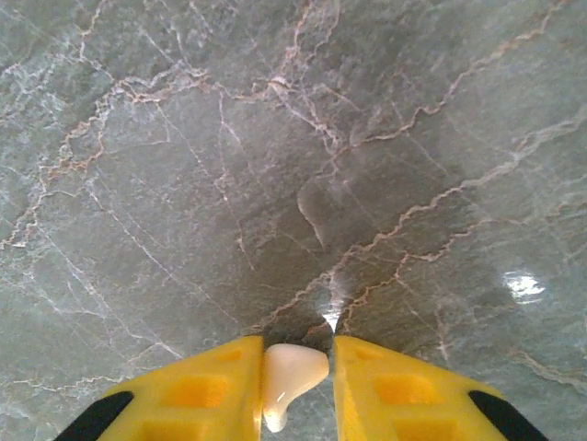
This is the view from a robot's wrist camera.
Prompt: Is the spot at pixel 49,213 nearer the camera than the spot at pixel 405,22 is? Yes or no?
Response: No.

Prompt: What's the camera depth reading for the spot at pixel 377,93, in inches? Reply in plain English.
Response: About 3in.

Prompt: How far apart, point to point, are the spot at pixel 119,174 and the spot at pixel 49,213, in inches? Reply in plain English.
Response: Approximately 1in.

Prompt: depth of the spot at pixel 92,197
Answer in inches. Reply in plain English.
Response: Maybe 4in.

Prompt: Camera-to-spot at pixel 156,121 range, in inches? Reply in plain English.
Response: Approximately 3in.

Prompt: How far back from the lens is the spot at pixel 119,174, in inches? Reply in plain English.
Response: Somewhere near 3in.

Prompt: How far from the camera would you say the spot at pixel 345,329 is, in inches? Reply in plain English.
Response: I'd say 4in.

Prompt: Let me check the distance from the spot at pixel 92,197 to the spot at pixel 377,93. Answer in inches. Reply in plain English.
Response: 3in

